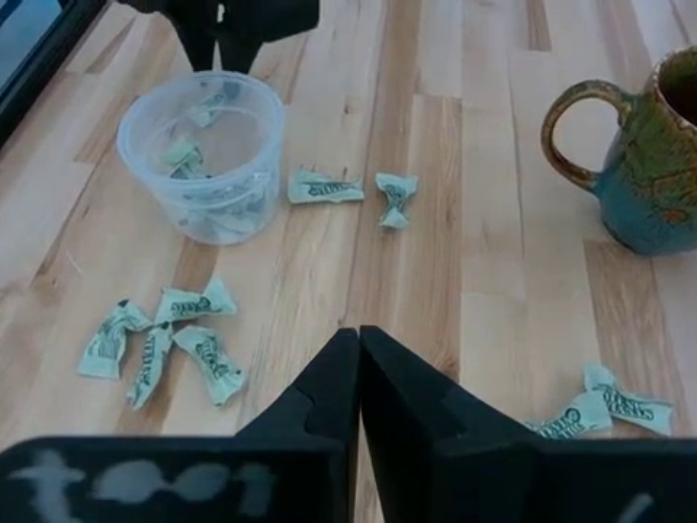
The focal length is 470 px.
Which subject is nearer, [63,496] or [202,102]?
[63,496]

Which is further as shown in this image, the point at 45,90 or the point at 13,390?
the point at 45,90

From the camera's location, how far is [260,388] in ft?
0.94

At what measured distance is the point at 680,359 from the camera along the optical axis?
30.5cm

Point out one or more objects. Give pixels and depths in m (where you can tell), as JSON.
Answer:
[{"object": "clear plastic cup", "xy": [204, 151]}, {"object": "bin", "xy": [204, 186], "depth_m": 0.273}]

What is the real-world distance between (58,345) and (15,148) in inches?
8.17

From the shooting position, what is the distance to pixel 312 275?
13.04 inches

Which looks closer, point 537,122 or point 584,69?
point 537,122

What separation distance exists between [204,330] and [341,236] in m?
0.12

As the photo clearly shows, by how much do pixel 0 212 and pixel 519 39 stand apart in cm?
50.1

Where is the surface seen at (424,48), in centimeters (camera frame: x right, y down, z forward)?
(7.5, -21.1, 47.3)

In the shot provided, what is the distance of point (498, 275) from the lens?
0.34 meters

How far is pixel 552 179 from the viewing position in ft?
1.25

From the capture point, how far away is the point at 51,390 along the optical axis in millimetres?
283

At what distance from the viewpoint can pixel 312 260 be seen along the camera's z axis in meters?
0.34

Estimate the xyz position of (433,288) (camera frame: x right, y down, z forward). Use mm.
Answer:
(58, 19, 328)

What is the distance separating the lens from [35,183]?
37.3cm

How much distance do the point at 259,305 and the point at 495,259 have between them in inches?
6.71
